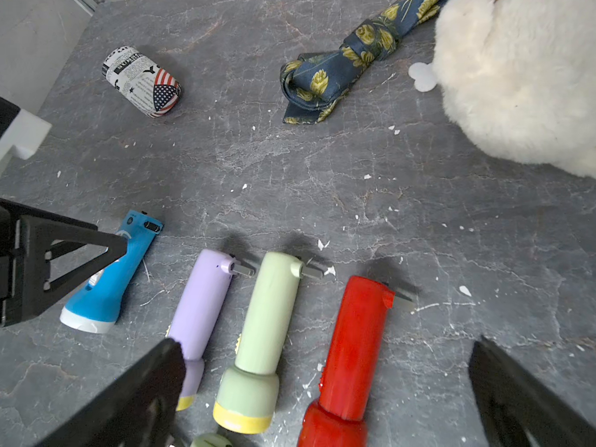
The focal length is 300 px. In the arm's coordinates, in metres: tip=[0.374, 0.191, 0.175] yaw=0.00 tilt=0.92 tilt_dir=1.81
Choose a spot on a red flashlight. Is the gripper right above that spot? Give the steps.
Red flashlight: pixel (333, 423)
Going straight down, the gripper lands at: (391, 335)
Gap right in the picture ≈ -0.037 m
Gap up in the picture ≈ -0.048 m
Picture right, in the arm's axes = (cos(yaw), sin(yaw)) = (cos(0.00), sin(0.00)) = (1.000, 0.000)
Picture up, in the arm's axes = (-sin(yaw), cos(yaw)) = (0.000, 1.000)
Move = gap right · picture right + gap up · picture up = -0.037 · (1.000, 0.000) + (-0.048) · (0.000, 1.000) = (-0.037, -0.048) m
Target = tip + move = (0.374, 0.191) + (-0.037, -0.048) = (0.337, 0.143) m
Distance to move = √((-0.037)² + (-0.048)²) = 0.061 m
Lined up (within 0.02 m)? 0.061 ≥ 0.02, so no
